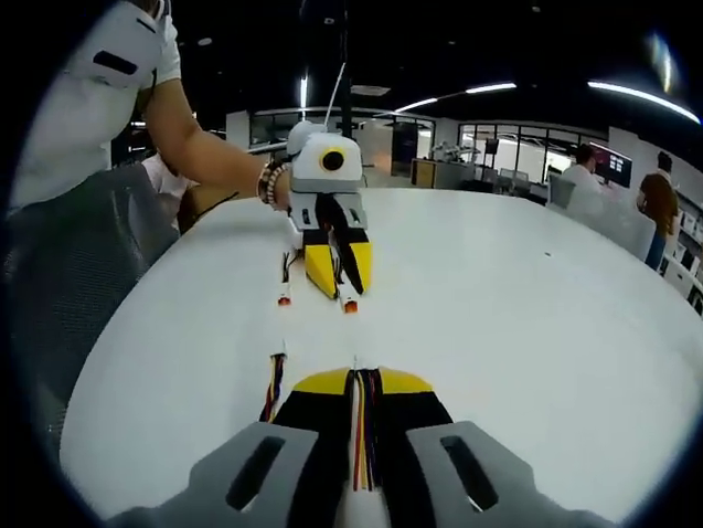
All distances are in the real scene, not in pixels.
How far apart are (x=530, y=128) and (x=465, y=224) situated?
6133mm

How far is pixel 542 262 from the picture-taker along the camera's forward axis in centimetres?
25.2

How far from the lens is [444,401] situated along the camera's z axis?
10.3 cm

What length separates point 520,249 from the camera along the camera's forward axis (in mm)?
292

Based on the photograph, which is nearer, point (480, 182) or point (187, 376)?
point (187, 376)

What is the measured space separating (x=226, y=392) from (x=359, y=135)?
6042mm

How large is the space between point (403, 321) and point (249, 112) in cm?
661.3

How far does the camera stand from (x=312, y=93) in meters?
4.357

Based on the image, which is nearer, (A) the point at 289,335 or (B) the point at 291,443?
(B) the point at 291,443

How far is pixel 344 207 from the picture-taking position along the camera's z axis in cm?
24.7

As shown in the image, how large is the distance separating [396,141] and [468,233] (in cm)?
582.3

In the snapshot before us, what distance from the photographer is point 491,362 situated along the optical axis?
12.2 cm

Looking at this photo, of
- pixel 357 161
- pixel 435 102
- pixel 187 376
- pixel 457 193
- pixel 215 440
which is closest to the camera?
pixel 215 440

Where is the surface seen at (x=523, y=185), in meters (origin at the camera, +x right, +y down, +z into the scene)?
(3.657, -1.713, 3.763)

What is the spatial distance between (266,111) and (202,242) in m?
6.236

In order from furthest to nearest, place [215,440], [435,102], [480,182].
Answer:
1. [435,102]
2. [480,182]
3. [215,440]

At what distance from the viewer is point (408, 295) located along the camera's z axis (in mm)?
193

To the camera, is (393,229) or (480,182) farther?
(480,182)

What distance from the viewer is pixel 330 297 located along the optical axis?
19.1cm

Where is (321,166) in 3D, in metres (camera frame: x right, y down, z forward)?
(-0.031, -0.102, 0.226)

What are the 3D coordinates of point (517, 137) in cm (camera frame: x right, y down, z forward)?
(404.4, -316.0, 402.4)

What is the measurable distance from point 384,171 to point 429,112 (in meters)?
2.151

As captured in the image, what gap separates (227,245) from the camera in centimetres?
29.3
